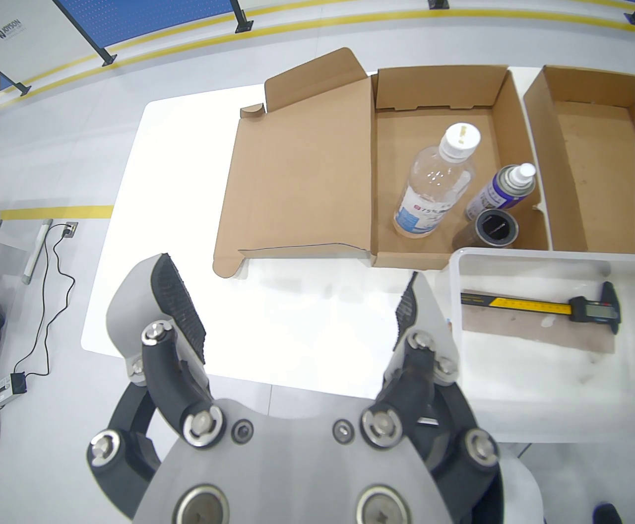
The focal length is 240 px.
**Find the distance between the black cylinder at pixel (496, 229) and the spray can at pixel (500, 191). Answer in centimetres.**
about 4.8 cm

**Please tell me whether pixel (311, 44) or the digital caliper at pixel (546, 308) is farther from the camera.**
pixel (311, 44)

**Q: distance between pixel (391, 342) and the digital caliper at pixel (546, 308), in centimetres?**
about 21.6 cm

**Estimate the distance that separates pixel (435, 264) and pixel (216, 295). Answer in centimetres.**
about 35.0 cm

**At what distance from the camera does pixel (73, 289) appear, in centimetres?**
about 143.3 cm

